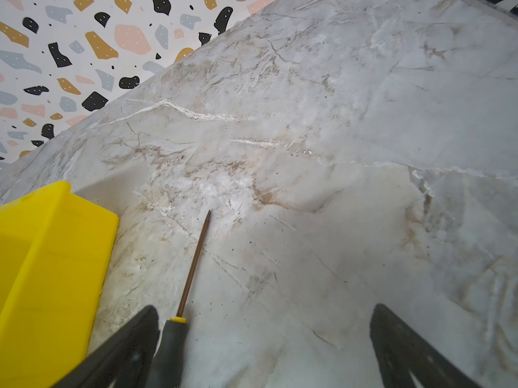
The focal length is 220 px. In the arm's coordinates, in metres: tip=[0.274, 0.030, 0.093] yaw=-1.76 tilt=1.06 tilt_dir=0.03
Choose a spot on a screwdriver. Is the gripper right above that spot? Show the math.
Screwdriver: pixel (167, 365)
Going straight down, the gripper lands at: (307, 325)
Offset right in the picture ≈ -0.107 m
Offset up in the picture ≈ -0.026 m
Picture right, in the arm's axes = (cos(yaw), sin(yaw)) = (cos(-1.76), sin(-1.76)) = (-0.188, -0.982)
Picture up, in the arm's axes = (-sin(yaw), cos(yaw)) = (0.982, -0.188)
Move = offset right × picture right + offset up × picture up = -0.107 × (-0.188, -0.982) + (-0.026) × (0.982, -0.188) = (-0.005, 0.110) m
Goal = tip + move = (0.274, 0.030) + (-0.005, 0.110) = (0.269, 0.140) m
Length of the move = √((-0.005)² + 0.110²) = 0.110 m
Lined up (within 0.02 m)? 0.110 ≥ 0.02, so no
